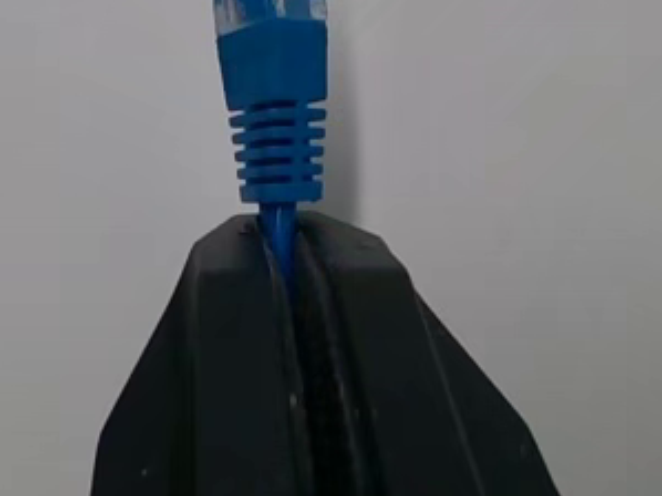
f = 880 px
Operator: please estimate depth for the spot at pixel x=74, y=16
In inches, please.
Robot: 5.8
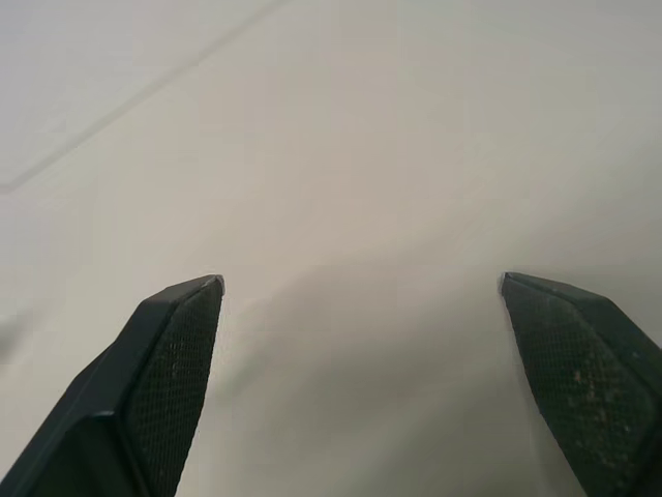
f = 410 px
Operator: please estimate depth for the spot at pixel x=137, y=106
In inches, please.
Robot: 7.9
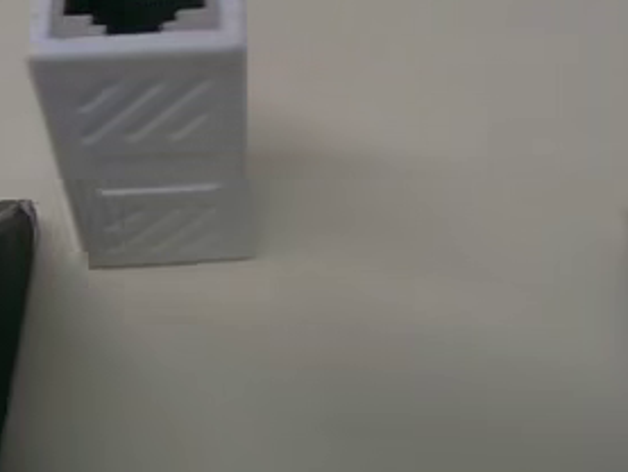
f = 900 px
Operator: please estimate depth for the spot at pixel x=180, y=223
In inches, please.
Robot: 3.7
